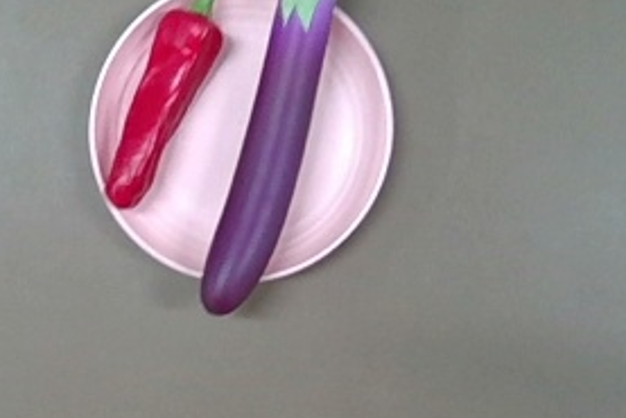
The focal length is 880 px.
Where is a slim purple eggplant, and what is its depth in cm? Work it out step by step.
Position in the image: (256, 209)
Edges: (253, 108), (307, 123)
Span in the image = √((307 − 253)² + (123 − 108)²) = 56 px
Physical span ≈ 3.5 cm
Distance = focal length × physical span ÷ span in the image = 880 × 3.5 ÷ 56 = 55.0 cm
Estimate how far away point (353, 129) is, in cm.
58.5
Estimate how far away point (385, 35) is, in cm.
58.5
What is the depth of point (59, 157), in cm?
61.4
